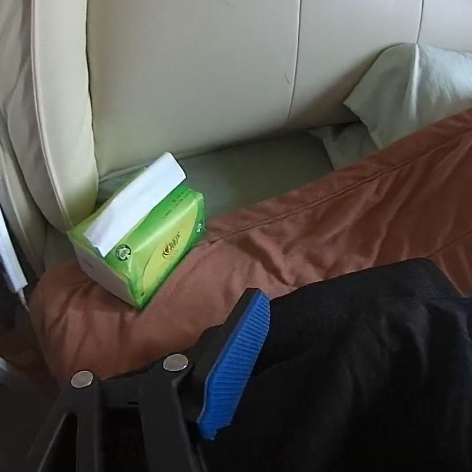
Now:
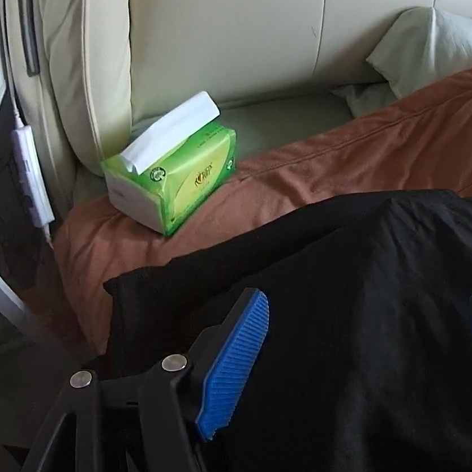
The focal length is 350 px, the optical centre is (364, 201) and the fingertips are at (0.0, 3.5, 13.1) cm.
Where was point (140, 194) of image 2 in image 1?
[107, 270]
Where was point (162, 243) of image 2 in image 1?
[134, 316]
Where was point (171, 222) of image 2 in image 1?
[141, 296]
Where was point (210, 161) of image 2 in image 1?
[177, 229]
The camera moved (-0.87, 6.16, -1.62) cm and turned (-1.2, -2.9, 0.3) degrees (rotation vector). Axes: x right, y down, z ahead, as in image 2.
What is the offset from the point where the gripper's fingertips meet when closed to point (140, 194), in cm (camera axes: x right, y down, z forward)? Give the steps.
Same point in image 1: (107, 270)
Lens distortion: too large to triangulate
Depth ≈ 26.7 cm
Right of the camera ≈ -20.1 cm
Down from the camera ≈ -0.7 cm
From the fingertips = (right, down, depth) − fingertips = (-20.1, -0.7, 26.7) − (0.0, 3.5, 13.1) = (-20.1, -4.2, 13.6) cm
Is that point where the fingertips would close? no
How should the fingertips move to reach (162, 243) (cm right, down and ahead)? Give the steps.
Same point in image 1: (134, 316)
Lens distortion: too large to triangulate
Depth ≈ 28.8 cm
Right of the camera ≈ -18.9 cm
Down from the camera ≈ 3.9 cm
From the fingertips = (right, down, depth) − fingertips = (-18.9, 3.9, 28.8) − (0.0, 3.5, 13.1) = (-18.9, 0.4, 15.7) cm
Is that point where the fingertips would close? no
